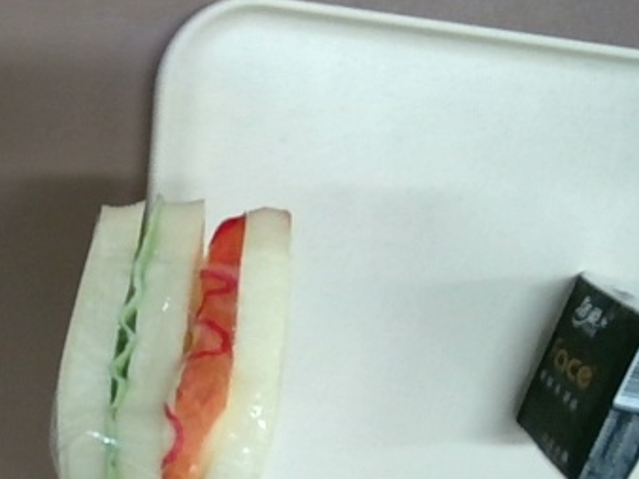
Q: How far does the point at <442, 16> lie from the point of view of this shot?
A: The estimated depth of the point at <442, 16> from the camera is 29 cm.
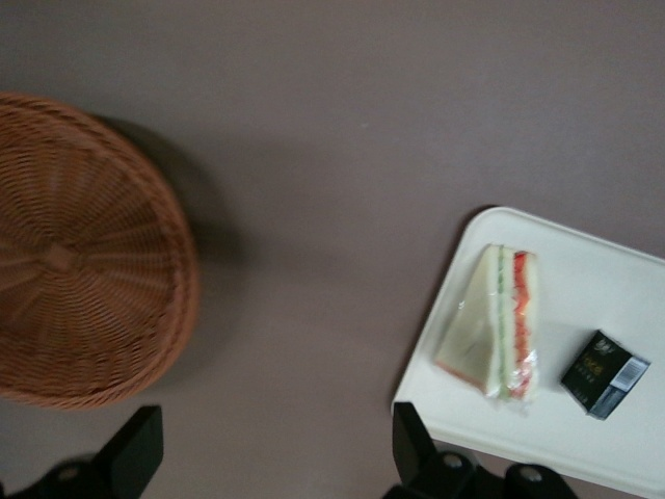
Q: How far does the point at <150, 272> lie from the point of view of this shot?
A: The estimated depth of the point at <150, 272> from the camera is 39 cm.
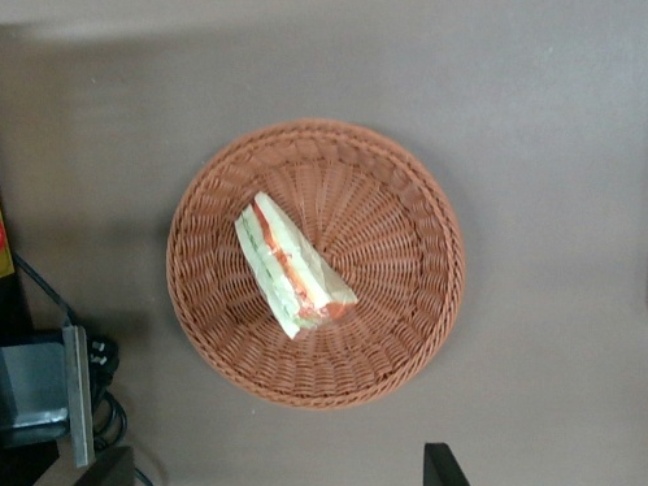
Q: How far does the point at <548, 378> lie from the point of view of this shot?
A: The estimated depth of the point at <548, 378> from the camera is 56 cm.
